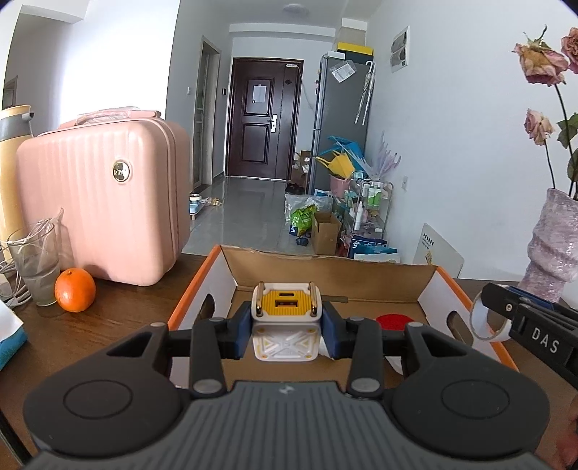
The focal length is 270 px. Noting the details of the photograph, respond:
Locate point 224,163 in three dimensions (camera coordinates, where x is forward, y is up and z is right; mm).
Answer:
(4468, 1335, -1080)

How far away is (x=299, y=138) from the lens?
425.7cm

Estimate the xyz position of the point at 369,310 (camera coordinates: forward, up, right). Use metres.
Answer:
(0.367, -0.099, 0.117)

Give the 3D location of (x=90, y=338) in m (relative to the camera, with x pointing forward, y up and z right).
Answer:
(0.248, -0.118, -0.239)

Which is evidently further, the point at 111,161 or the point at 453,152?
the point at 453,152

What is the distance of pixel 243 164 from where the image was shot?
4482mm

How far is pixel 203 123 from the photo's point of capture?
3390 mm

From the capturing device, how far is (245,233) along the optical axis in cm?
251.7

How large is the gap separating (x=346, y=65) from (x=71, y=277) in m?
2.897

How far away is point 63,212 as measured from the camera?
289 mm

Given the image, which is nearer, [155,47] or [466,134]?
[466,134]

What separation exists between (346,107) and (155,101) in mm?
1909

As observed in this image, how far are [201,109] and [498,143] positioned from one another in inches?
137.49

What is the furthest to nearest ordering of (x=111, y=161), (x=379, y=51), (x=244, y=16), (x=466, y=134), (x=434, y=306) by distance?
(x=244, y=16) > (x=379, y=51) > (x=466, y=134) > (x=434, y=306) > (x=111, y=161)

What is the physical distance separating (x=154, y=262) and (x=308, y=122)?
431.6 centimetres

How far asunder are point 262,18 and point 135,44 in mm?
2178

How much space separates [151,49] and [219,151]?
2269mm

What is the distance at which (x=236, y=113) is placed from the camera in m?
4.112

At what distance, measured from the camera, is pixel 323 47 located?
3.530 metres

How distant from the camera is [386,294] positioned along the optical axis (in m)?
0.382

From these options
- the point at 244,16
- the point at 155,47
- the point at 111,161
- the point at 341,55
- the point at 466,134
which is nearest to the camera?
the point at 111,161

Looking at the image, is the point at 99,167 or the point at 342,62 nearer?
the point at 99,167

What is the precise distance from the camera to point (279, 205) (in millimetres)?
3372
